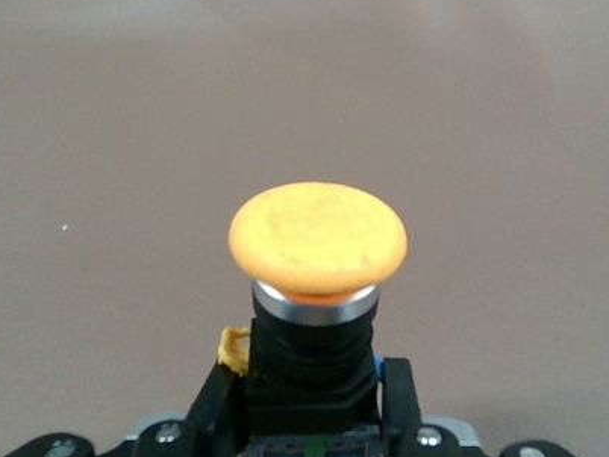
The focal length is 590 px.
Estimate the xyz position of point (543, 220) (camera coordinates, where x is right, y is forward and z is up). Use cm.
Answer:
(10.6, 25.4, 0.4)

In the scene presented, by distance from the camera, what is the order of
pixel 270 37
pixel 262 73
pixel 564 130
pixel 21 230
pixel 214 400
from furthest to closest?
pixel 270 37 → pixel 262 73 → pixel 564 130 → pixel 21 230 → pixel 214 400

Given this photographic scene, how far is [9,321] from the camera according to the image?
0.24m

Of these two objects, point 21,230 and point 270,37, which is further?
point 270,37

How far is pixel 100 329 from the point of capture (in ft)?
0.76

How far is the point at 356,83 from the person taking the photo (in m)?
0.35

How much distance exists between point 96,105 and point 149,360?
190mm

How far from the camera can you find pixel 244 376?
0.15 m

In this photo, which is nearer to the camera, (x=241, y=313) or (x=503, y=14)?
(x=241, y=313)

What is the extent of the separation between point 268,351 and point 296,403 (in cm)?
1.3

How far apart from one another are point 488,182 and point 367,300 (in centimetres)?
17.2

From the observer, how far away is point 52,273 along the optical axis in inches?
10.01

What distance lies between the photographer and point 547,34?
1.245 feet

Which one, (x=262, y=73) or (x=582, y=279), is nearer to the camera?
(x=582, y=279)

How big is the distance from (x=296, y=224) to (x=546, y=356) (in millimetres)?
128

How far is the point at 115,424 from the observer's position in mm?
201

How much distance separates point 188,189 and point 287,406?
0.17 m

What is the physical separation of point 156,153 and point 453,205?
15.4 centimetres

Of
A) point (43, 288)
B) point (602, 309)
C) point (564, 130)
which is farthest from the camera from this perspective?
point (564, 130)

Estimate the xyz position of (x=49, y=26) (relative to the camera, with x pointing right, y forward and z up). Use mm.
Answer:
(-184, 432, 147)

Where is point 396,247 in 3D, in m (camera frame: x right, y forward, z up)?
(0.019, 0.122, -0.004)

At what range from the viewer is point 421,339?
0.705 ft

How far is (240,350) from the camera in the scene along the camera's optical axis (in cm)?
14.9
